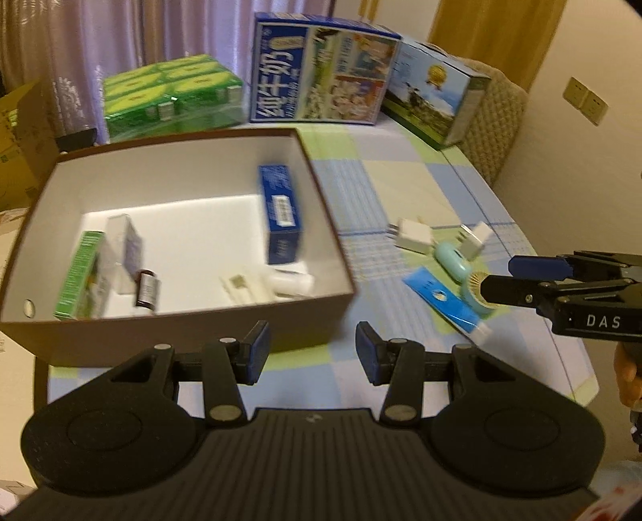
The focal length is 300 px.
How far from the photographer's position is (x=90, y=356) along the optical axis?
0.221 meters

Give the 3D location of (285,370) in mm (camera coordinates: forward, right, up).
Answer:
(296, -30, -123)

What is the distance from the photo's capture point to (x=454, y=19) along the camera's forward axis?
543 millimetres

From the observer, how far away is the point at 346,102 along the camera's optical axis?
570 mm

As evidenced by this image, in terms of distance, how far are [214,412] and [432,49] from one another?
772 millimetres

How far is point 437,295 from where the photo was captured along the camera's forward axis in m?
0.376

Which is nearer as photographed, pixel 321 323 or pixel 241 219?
pixel 321 323

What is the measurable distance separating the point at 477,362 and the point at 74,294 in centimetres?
34.4

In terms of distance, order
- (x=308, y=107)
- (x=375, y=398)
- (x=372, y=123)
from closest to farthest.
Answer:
(x=375, y=398) → (x=308, y=107) → (x=372, y=123)

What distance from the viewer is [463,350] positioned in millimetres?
86

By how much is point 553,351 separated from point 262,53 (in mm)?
712

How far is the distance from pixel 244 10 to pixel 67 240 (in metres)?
1.307

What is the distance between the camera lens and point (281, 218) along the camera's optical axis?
13.18 inches

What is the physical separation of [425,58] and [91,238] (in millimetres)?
688

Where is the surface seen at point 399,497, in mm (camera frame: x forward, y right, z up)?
(36, 14, -41)

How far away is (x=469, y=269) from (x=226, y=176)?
36.8 centimetres

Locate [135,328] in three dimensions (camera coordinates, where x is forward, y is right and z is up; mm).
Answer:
(196, -138, -58)

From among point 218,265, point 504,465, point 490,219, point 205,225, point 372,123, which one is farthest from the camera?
point 372,123

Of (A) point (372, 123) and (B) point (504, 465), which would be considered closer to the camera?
(B) point (504, 465)

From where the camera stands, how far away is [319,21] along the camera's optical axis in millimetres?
413

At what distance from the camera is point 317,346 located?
12.54 inches

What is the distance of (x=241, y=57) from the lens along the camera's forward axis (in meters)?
1.219

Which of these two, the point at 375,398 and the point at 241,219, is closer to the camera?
the point at 375,398
